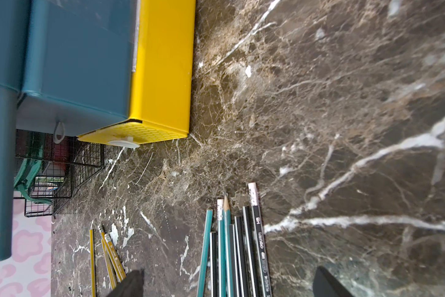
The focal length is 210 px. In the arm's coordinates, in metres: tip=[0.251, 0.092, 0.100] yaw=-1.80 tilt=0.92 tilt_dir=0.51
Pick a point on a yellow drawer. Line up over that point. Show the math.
Yellow drawer: pixel (163, 59)
Where the gripper would land: (300, 249)
Offset right in the picture ~ -0.116 m
Offset up in the picture ~ 0.174 m
Picture right, in the arm's axes = (cos(yaw), sin(yaw)) = (cos(-1.80), sin(-1.80)) = (-0.227, -0.974)
Picture up, in the arm's axes = (-sin(yaw), cos(yaw)) = (0.974, -0.227)
Move = offset right * picture right + offset up * picture up = -0.116 * (-0.227, -0.974) + 0.174 * (0.974, -0.227) = (0.196, 0.073) m
Target = tip + move = (0.251, 0.092) + (0.196, 0.073) = (0.447, 0.165) m
Distance to move = sqrt(0.196**2 + 0.073**2) = 0.209 m
Lined up to begin with (within 0.02 m)? 0.209 >= 0.02, so no
